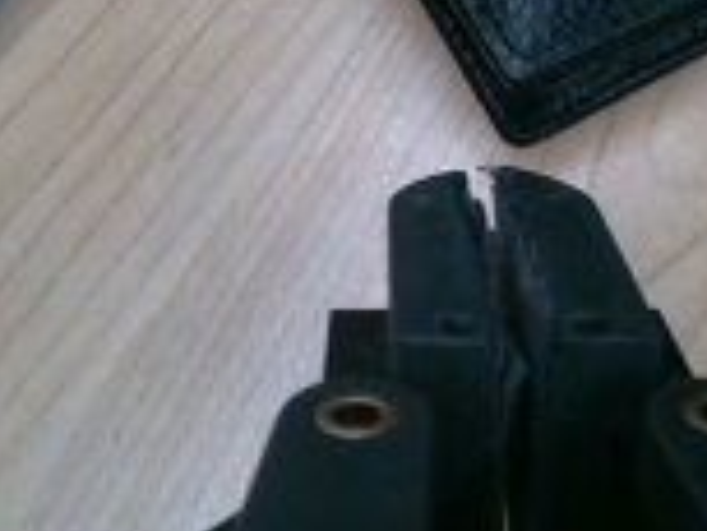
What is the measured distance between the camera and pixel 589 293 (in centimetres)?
8.1

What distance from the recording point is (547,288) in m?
0.082

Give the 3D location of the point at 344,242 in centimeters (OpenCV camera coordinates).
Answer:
(-0.1, -0.3, 13.3)

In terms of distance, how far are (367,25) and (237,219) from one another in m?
0.034

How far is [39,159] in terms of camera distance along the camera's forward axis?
0.140 m

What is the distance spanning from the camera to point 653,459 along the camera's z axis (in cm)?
6.9

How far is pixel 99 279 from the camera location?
134mm

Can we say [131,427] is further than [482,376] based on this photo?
Yes

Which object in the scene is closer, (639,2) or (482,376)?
(482,376)

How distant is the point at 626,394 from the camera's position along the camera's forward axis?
0.077 meters

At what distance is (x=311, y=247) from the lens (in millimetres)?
133

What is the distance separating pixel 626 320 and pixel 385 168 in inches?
2.47

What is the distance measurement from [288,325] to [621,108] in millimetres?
54

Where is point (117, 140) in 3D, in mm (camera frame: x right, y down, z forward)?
(-33, -17, 140)

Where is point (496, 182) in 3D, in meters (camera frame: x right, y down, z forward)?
(0.014, -0.008, 0.099)

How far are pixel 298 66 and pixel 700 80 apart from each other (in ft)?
0.183

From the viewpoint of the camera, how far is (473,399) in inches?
3.11

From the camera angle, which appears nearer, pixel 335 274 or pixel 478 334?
pixel 478 334

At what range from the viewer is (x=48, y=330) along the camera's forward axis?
132 mm
